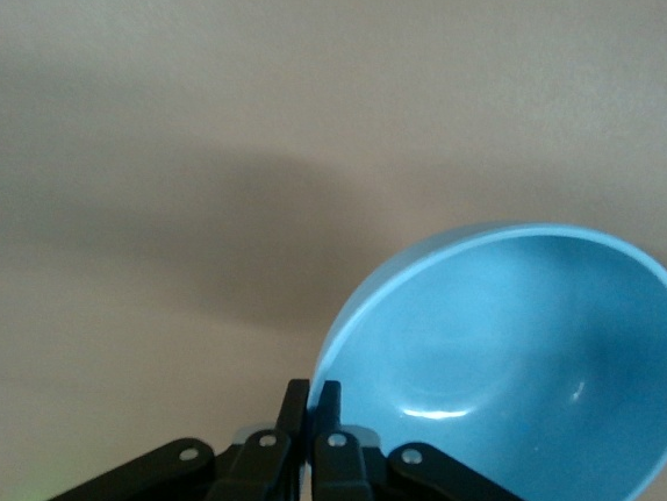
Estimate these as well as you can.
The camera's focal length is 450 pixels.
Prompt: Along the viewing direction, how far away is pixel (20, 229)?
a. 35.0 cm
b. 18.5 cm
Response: a

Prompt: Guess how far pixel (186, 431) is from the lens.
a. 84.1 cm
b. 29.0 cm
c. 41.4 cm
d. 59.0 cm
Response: c

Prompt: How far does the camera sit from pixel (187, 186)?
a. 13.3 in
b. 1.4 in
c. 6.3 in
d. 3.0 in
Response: a

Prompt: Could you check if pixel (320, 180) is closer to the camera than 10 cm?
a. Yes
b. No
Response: b

